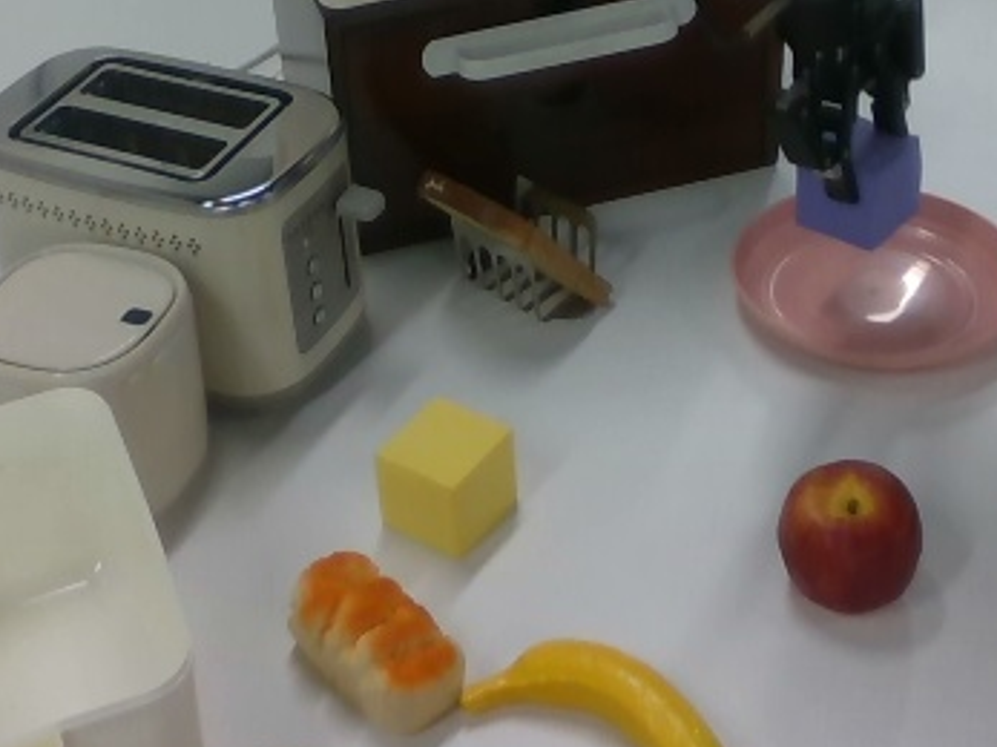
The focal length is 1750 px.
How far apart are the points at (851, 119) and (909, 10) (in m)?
0.087
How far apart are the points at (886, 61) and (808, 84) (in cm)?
6.4
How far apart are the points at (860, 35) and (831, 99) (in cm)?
5.5
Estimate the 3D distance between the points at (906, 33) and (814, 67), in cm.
9.6
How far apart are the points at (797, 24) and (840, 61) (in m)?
0.044
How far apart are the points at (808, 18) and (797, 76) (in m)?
0.045
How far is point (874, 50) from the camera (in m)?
1.106
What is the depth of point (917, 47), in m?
1.147
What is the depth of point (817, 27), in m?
1.068
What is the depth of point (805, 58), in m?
1.087
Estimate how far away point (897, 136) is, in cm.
116.9
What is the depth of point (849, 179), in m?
1.132
